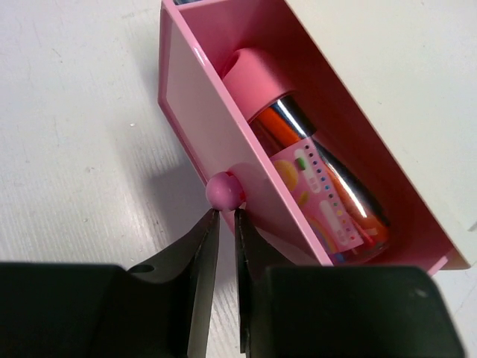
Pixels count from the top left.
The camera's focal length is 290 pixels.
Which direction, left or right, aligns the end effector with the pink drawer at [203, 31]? Left.
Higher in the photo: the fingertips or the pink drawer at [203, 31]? The pink drawer at [203, 31].
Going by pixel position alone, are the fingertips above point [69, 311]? Yes.
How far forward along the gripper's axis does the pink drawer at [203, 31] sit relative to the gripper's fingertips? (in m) 0.059 metres.
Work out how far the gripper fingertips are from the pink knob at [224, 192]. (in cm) 2.2 centimetres.
